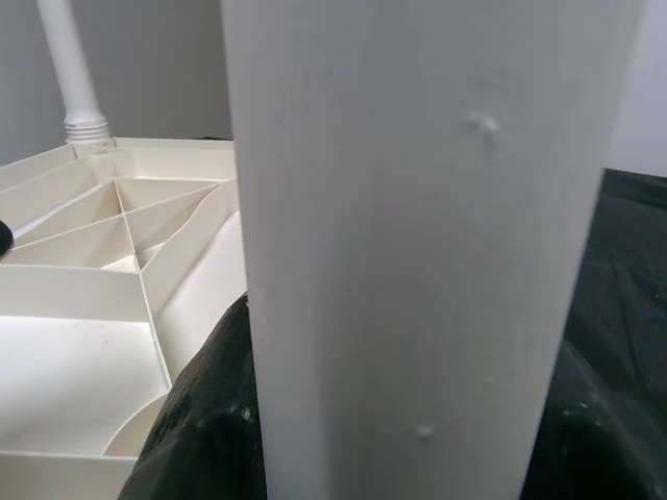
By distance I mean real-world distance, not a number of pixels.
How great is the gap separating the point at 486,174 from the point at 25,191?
473 millimetres

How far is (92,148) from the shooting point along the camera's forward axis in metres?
0.470

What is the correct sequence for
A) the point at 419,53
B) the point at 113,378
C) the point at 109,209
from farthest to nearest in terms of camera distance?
the point at 109,209 > the point at 113,378 > the point at 419,53

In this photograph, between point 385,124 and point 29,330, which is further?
point 29,330

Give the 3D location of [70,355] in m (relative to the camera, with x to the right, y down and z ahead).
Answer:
(-0.139, 0.058, 0.218)

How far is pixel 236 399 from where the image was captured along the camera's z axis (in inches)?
2.28

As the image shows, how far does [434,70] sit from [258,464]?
0.057 meters

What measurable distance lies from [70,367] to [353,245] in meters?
0.217

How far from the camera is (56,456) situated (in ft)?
0.481

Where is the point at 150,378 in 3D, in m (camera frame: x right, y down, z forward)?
(-0.090, 0.065, 0.202)

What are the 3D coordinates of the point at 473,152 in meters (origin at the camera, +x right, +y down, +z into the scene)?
(0.016, -0.010, 0.047)

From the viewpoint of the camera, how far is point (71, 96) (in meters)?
0.457

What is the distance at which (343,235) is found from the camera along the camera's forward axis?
0.052 meters

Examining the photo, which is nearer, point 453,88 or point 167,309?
point 453,88

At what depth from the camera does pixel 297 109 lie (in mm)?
49

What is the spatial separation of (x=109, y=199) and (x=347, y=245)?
427mm

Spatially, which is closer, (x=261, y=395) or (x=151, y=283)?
(x=261, y=395)

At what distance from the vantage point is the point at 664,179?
46.0 centimetres

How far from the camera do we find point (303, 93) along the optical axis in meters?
0.048

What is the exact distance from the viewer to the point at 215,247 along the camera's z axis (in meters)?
0.334

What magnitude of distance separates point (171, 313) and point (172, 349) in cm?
3.6

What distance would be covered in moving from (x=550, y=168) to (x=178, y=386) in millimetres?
59

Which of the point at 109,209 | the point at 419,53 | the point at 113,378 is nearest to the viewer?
the point at 419,53
